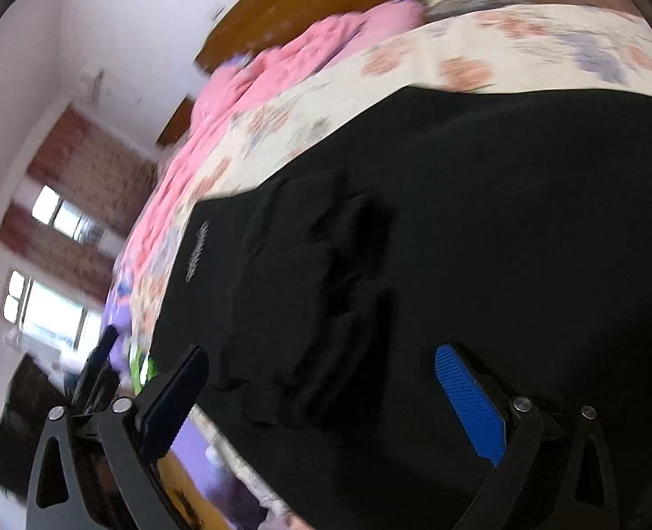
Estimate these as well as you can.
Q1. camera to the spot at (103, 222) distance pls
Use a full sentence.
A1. The z-distance from the camera to the spot at (103, 222) is 301.8 centimetres.

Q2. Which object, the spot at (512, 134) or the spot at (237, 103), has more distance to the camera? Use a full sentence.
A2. Of the pair the spot at (512, 134) and the spot at (237, 103), the one farther out is the spot at (237, 103).

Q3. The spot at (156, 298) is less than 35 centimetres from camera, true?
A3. no

